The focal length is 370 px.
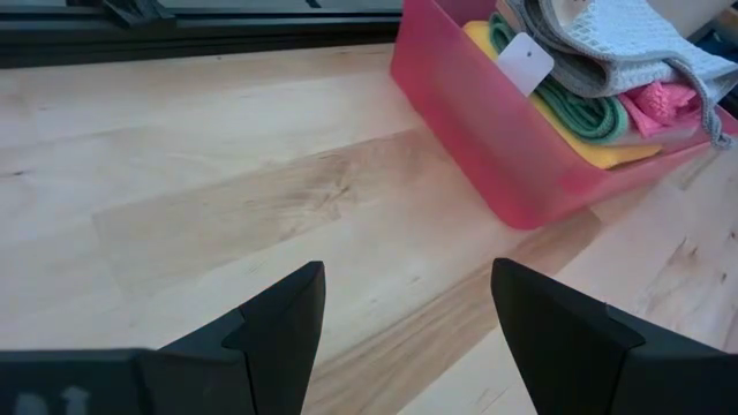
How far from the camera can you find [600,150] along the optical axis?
235 millimetres

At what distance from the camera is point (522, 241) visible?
228 mm

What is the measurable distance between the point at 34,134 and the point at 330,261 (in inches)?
5.36

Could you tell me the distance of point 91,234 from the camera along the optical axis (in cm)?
14.1

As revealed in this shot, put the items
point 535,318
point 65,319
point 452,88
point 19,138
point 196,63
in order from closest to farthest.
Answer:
point 535,318 → point 65,319 → point 19,138 → point 196,63 → point 452,88

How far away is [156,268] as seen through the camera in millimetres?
143

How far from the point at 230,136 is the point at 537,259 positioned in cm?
18.9

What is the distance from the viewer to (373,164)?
220mm

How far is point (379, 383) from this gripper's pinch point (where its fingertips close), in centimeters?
6.3

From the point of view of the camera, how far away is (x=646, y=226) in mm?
290

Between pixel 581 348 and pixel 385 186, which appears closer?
pixel 581 348

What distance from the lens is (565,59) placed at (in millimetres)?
224

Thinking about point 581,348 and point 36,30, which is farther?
point 36,30

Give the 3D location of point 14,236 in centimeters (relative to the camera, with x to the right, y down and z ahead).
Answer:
(-12.8, 0.9, 13.2)

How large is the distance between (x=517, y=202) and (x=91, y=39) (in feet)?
0.810

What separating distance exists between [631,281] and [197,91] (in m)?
0.291

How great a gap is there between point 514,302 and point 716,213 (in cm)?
38.5

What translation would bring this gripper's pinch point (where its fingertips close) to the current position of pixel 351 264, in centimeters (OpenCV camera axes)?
(-2.0, 0.6, 6.5)

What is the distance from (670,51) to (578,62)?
0.057 m

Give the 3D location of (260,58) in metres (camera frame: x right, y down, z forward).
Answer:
(-0.072, -0.098, 0.239)

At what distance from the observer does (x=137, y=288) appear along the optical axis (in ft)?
0.447

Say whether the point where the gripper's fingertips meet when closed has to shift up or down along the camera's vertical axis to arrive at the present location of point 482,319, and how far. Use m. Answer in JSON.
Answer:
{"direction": "down", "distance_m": 0.035}

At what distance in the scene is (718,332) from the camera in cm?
24.5

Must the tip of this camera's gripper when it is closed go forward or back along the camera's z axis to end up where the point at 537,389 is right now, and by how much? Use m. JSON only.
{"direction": "back", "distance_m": 0.027}

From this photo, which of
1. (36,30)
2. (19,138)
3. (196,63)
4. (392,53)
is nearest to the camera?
(19,138)

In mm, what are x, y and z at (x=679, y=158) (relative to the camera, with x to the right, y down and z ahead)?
(254, -43, 305)

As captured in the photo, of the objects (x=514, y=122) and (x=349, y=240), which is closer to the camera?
(x=349, y=240)
